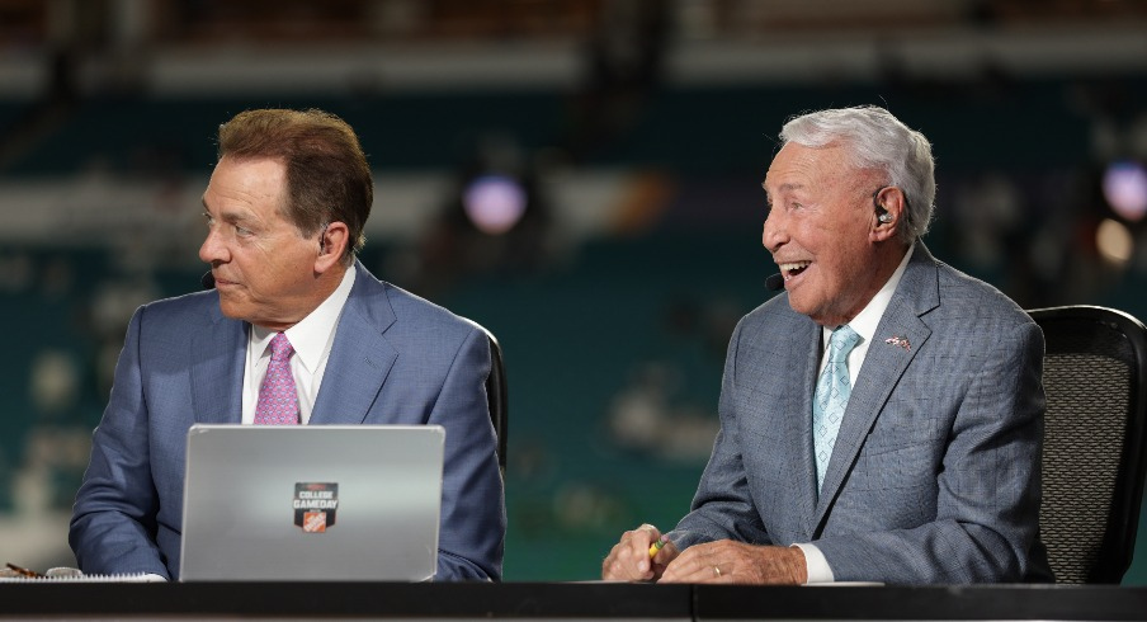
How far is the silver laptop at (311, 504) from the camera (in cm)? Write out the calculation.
Edges: (183, 504), (441, 504)
Physical size ≈ 26.0 cm
Size in the image = 441 - 183 = 258 px
Focal length ≈ 4930 px
Depth = focal length × physical size / size in the image = 4930 × 26.0 / 258 = 496.8 cm
